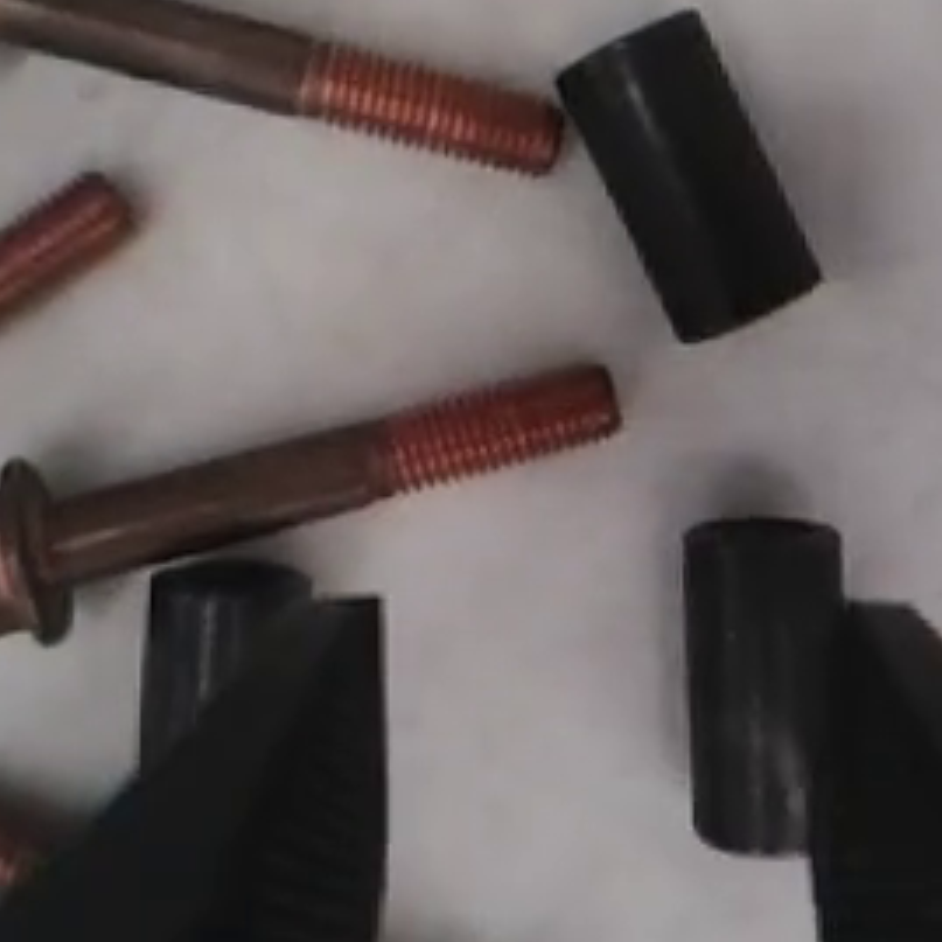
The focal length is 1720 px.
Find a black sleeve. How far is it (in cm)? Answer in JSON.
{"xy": [758, 674], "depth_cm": 17.9}
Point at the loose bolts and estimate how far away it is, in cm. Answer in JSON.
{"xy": [222, 64], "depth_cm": 18.2}
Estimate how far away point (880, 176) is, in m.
0.199
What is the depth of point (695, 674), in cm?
18.3
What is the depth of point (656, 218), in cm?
18.2
